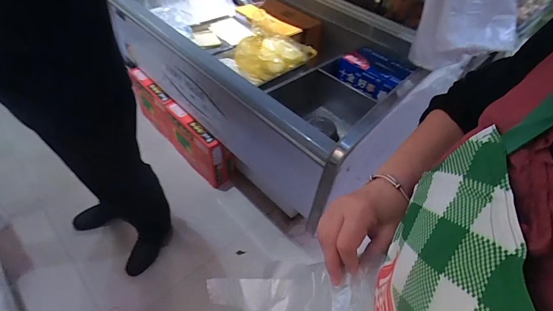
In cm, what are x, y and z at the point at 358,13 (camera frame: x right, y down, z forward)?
(34.9, -60.1, 125.8)

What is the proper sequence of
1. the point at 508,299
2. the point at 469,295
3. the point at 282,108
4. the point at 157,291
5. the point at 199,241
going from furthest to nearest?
the point at 199,241
the point at 157,291
the point at 282,108
the point at 469,295
the point at 508,299

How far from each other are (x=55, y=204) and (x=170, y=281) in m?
0.769

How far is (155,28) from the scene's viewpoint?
1404 millimetres

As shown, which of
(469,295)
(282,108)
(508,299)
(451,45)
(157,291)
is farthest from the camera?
(157,291)

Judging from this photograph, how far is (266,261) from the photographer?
1.367m

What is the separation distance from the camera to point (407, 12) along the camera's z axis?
1266 millimetres

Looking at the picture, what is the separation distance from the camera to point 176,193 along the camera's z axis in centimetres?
144.8

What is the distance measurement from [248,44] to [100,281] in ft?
3.791

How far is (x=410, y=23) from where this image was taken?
1.297m

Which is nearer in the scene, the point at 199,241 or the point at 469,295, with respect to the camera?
the point at 469,295

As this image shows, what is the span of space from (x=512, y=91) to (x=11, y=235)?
5.675 feet

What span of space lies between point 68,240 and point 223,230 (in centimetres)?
70.7

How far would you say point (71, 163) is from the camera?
33.09 inches

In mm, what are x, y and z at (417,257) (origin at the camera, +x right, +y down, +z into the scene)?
(102, 74, 214)

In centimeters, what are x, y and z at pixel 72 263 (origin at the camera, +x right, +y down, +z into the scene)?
(-86.3, 45.9, 125.8)

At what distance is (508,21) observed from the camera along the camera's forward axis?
744mm

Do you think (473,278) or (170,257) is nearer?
(473,278)

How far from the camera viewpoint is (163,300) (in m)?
1.220

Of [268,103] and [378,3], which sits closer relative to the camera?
[268,103]

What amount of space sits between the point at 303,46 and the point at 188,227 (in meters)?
0.979

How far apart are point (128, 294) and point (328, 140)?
1022 millimetres

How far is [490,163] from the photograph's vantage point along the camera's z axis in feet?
0.638
